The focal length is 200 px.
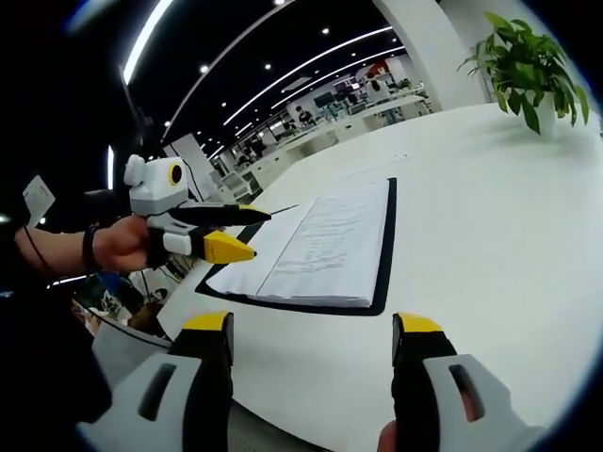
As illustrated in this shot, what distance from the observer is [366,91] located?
3543mm

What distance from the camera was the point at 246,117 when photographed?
4.929 metres

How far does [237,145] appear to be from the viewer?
5107 millimetres

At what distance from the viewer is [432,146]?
439 millimetres

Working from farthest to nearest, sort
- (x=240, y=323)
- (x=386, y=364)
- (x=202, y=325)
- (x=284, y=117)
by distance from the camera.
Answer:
(x=284, y=117), (x=240, y=323), (x=386, y=364), (x=202, y=325)

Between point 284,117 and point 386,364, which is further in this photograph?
point 284,117

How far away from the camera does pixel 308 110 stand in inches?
204.27

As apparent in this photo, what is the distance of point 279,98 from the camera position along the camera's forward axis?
4962 millimetres

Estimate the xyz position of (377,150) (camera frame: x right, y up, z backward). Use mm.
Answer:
(240, 283, -630)

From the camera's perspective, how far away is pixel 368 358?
0.492 feet

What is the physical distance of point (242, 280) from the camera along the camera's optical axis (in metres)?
0.360

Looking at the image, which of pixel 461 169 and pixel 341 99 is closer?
pixel 461 169

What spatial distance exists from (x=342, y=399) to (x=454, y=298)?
0.458 feet

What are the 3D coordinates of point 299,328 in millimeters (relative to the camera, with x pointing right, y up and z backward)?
(-12, -117, -221)

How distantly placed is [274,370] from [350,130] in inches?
96.75

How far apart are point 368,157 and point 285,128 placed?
18.075ft

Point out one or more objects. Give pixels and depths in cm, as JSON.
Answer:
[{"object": "folder", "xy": [329, 245], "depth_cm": 31.0}]

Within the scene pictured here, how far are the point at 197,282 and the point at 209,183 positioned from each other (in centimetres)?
434.0
